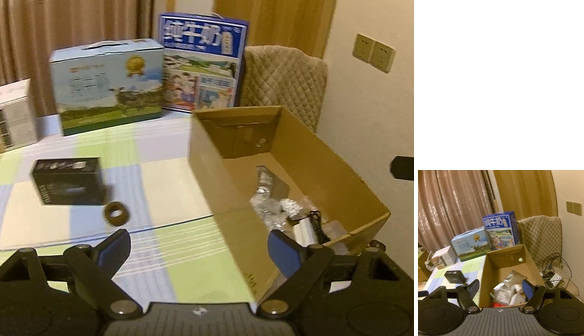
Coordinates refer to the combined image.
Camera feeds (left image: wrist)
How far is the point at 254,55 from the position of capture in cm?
74.5

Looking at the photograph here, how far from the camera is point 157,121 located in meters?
0.69

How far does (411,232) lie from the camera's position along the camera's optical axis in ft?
2.19

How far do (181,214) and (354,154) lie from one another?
76.7 centimetres

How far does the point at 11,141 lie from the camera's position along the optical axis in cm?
50.9

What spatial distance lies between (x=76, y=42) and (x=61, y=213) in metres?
1.28

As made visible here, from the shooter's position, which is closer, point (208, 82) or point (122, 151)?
point (122, 151)

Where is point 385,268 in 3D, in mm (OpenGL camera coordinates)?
(65, -36, -71)

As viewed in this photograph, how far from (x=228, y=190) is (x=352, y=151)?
0.76m

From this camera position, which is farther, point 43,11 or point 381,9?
point 43,11

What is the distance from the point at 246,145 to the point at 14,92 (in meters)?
0.59

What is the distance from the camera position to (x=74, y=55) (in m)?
0.50

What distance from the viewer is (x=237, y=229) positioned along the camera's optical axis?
357mm

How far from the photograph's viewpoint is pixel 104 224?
41.3cm

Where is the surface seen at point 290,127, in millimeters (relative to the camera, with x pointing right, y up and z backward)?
(183, 89, -537)

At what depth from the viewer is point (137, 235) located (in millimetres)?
408

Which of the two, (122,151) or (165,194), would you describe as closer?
(165,194)

